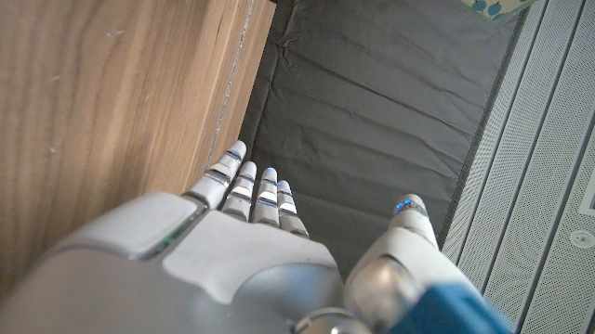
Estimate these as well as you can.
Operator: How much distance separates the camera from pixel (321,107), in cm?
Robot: Roughly 67.8 centimeters.
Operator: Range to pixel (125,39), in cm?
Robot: Roughly 13.4 centimeters.
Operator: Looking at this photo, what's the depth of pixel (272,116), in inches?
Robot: Roughly 26.0 inches.
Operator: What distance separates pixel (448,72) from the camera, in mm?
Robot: Roughly 731 millimeters.
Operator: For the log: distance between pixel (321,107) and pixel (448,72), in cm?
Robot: Roughly 47.3 centimeters.
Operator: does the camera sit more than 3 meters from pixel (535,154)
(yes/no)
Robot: No.
